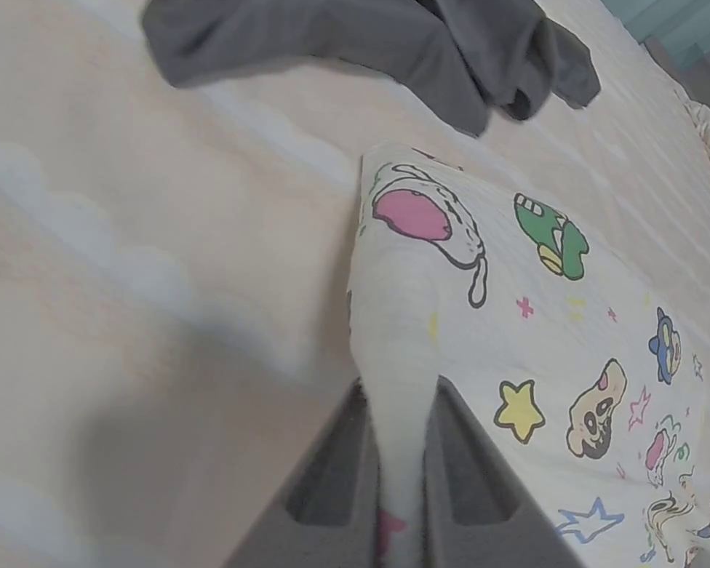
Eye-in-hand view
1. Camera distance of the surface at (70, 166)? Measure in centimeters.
10.3 cm.
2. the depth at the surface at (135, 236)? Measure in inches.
4.3 in.
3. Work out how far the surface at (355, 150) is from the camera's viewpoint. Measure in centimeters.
16.2 cm.
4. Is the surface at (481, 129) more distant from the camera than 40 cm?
No.
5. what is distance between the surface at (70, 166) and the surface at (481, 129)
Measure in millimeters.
208 mm.
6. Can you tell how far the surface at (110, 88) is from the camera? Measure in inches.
4.4 in.
